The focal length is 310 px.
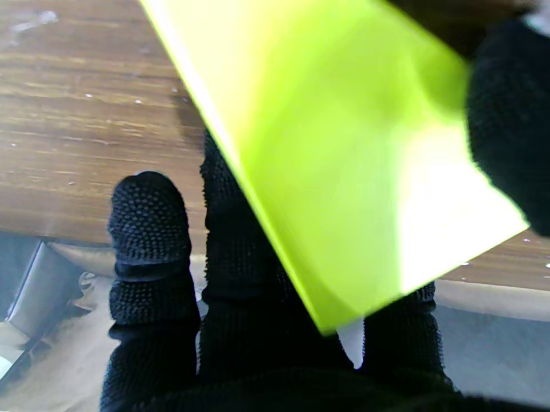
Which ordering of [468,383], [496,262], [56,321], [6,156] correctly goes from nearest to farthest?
[6,156]
[496,262]
[468,383]
[56,321]

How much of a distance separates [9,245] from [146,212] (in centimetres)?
45.4

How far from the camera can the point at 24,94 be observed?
95mm

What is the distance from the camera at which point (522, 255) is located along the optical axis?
7.95 inches

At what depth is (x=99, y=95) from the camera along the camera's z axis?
90mm

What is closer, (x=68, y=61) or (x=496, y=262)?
(x=68, y=61)

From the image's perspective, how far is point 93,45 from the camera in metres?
0.072

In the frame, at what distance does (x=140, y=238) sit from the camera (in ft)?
0.290

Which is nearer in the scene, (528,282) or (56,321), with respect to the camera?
(528,282)

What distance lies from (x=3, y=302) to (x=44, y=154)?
14.84 inches

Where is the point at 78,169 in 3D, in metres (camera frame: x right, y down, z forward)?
(-0.091, -0.017, 0.149)

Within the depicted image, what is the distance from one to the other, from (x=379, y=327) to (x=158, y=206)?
0.085m

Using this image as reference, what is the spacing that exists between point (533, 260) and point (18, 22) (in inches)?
11.33

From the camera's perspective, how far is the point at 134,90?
86 millimetres

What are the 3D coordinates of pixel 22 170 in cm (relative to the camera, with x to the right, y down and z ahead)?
(-12.4, -1.8, 15.9)

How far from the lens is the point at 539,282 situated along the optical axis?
0.284m

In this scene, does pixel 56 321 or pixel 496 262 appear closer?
pixel 496 262

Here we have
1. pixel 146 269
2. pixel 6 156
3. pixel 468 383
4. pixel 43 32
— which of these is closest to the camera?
pixel 43 32

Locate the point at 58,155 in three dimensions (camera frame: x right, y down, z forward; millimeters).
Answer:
(-92, -21, 137)

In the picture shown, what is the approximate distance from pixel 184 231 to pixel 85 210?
0.543ft

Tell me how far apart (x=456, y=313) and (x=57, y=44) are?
1.337ft

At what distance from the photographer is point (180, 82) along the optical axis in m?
0.081

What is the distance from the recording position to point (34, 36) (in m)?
0.072
